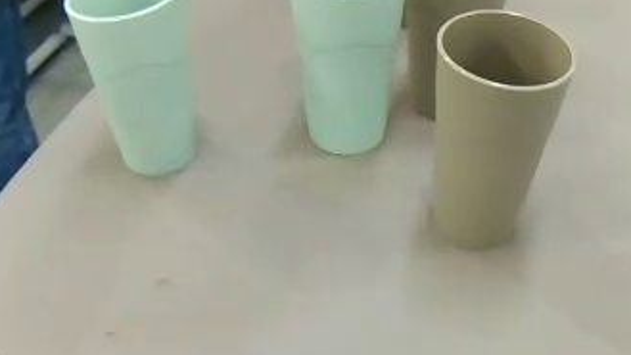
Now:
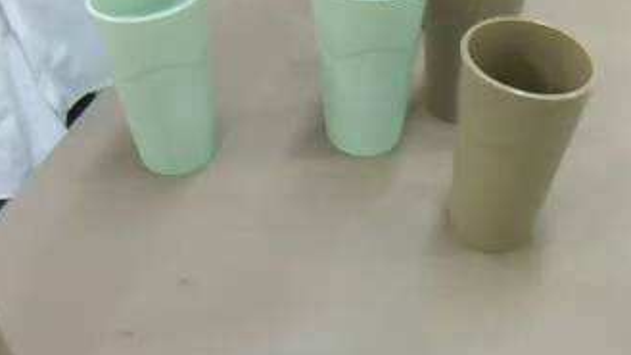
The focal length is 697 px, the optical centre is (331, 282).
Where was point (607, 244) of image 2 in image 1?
[593, 240]
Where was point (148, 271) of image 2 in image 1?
[129, 270]
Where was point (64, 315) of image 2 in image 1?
[45, 315]
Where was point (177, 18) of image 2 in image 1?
[153, 16]
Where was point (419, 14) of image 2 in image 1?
[398, 9]
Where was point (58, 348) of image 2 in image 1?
[38, 347]
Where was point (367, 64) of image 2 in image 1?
[346, 60]
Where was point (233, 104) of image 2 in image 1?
[217, 104]
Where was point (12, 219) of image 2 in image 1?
out of view
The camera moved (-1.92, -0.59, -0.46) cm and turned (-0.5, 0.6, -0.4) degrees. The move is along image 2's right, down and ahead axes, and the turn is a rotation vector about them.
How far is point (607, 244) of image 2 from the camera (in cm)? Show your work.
Match in image 1: (593, 240)
Lens distortion: too large to triangulate
Estimated depth ≈ 52.9 cm
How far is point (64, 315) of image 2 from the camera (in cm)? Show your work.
Match in image 1: (45, 315)
Lens distortion: too large to triangulate
Estimated depth ≈ 48.5 cm
